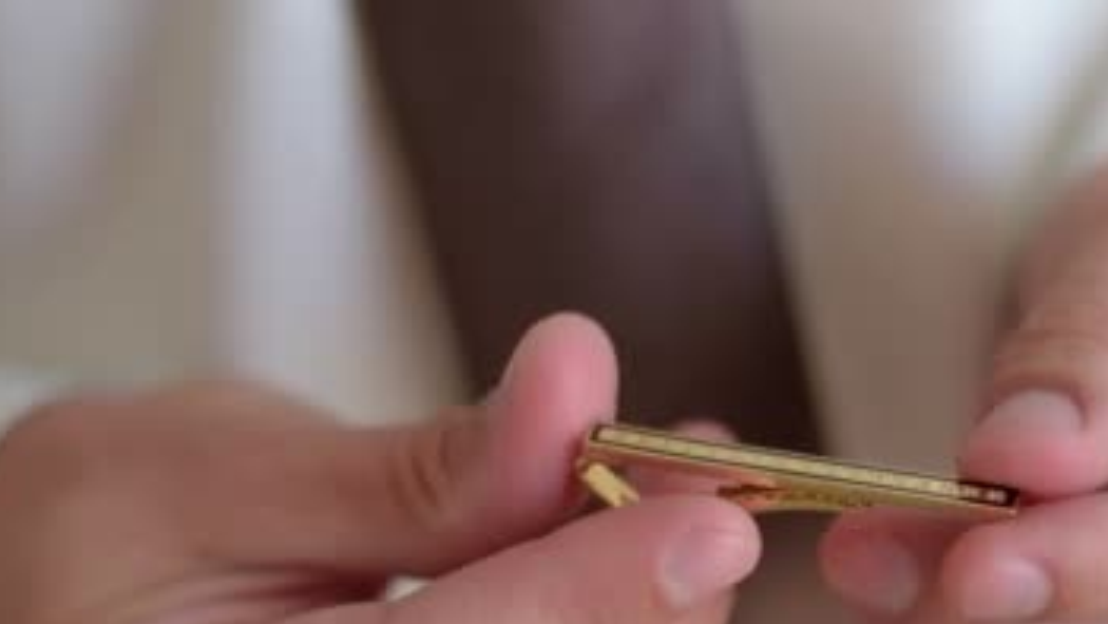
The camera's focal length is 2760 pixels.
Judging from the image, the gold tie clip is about 53 mm long.
